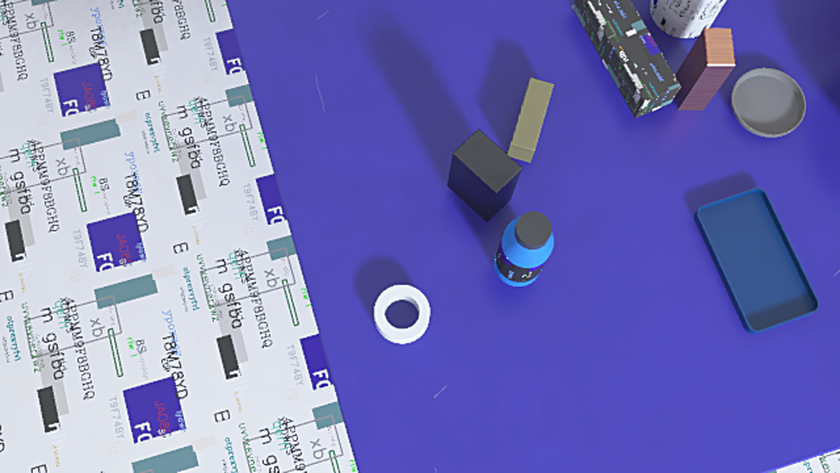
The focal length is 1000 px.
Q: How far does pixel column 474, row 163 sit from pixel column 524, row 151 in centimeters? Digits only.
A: 8.9
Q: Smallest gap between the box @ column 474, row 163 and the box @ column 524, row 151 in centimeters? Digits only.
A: 3.0
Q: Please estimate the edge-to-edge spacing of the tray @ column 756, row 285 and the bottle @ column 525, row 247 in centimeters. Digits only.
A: 15.5
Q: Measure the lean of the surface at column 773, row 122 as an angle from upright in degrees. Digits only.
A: 90
